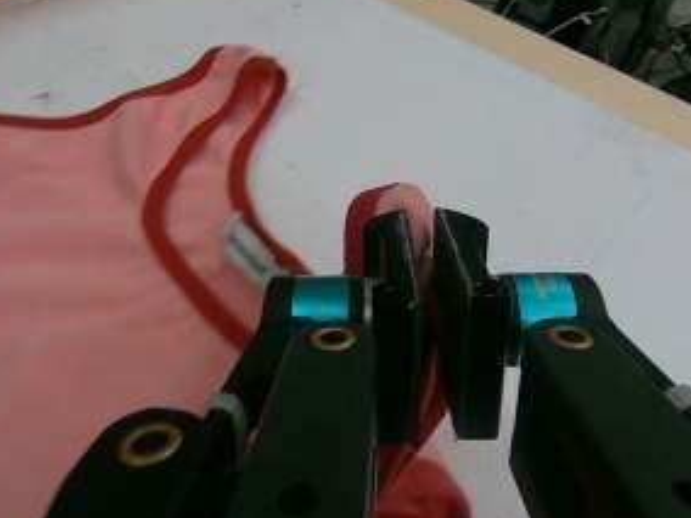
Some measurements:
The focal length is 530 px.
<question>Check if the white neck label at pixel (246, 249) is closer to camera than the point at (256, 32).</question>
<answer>Yes</answer>
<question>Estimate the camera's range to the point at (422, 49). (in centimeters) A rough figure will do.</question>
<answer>36 centimeters</answer>
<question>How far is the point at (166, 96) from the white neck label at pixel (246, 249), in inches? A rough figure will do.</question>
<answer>5 inches</answer>
